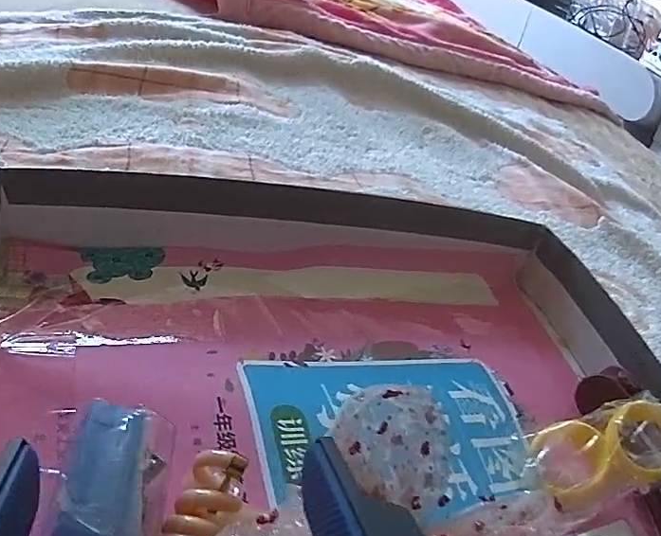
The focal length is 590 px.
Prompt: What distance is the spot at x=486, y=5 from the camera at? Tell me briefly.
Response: Relative to the camera, the spot at x=486, y=5 sits at a depth of 201.5 centimetres.

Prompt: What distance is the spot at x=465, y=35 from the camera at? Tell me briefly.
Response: Relative to the camera, the spot at x=465, y=35 sits at a depth of 89.0 centimetres.

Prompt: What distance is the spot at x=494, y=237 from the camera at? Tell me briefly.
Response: Relative to the camera, the spot at x=494, y=237 sits at a depth of 33.0 centimetres.

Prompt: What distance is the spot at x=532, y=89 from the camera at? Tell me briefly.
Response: Relative to the camera, the spot at x=532, y=89 sits at a depth of 85.0 centimetres.

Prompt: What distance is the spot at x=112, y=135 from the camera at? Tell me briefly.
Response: Relative to the camera, the spot at x=112, y=135 sits at a depth of 34.0 centimetres.

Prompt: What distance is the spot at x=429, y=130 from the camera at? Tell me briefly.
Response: Relative to the camera, the spot at x=429, y=130 sits at a depth of 52.7 centimetres.

